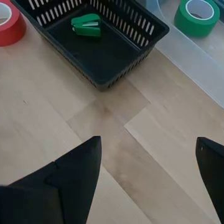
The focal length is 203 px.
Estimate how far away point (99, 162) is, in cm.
10.1
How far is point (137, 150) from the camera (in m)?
0.233
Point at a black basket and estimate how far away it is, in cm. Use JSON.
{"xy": [119, 46], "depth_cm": 28.5}
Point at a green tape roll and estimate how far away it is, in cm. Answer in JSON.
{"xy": [198, 15], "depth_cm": 30.2}
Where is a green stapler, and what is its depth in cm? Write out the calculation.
Location: (86, 26)
Opposite edges: (71, 25), (99, 25)
Size in the image = 99 − 71 = 28 px
Physical size ≈ 3.7 cm
Distance = focal length × physical size ÷ size in the image = 203 × 3.7 ÷ 28 = 26.8 cm
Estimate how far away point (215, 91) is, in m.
0.255
